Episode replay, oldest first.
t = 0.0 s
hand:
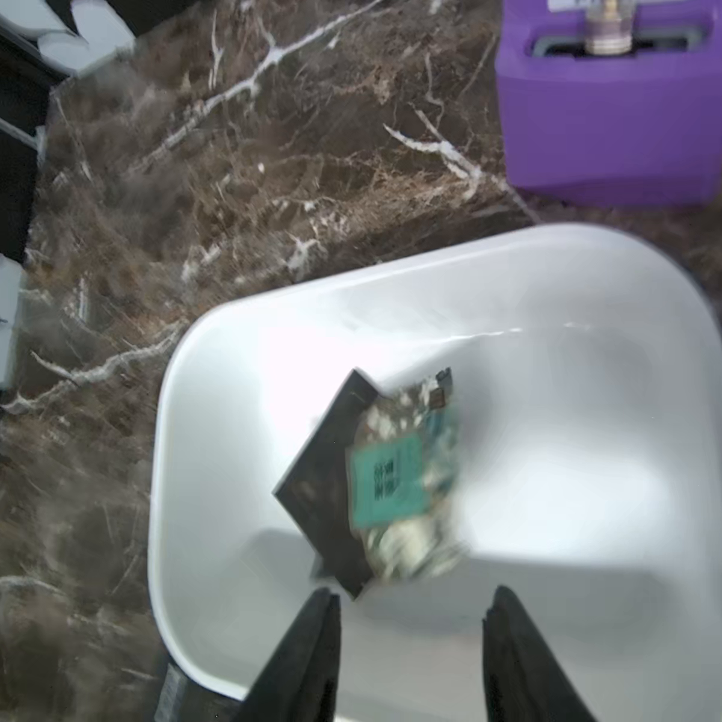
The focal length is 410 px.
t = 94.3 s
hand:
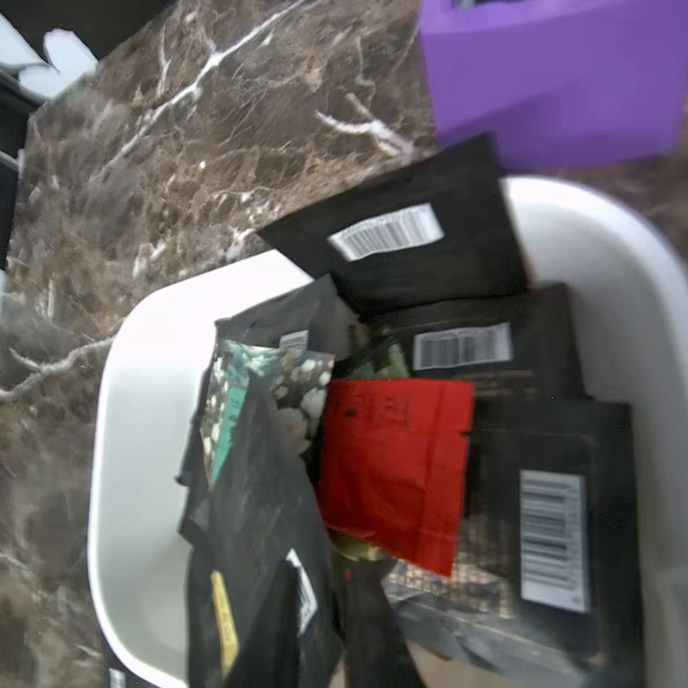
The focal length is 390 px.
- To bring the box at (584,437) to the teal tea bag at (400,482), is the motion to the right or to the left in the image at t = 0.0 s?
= left
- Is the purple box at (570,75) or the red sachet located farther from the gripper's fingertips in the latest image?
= purple box
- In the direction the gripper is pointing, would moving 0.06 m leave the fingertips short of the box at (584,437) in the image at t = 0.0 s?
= Yes.
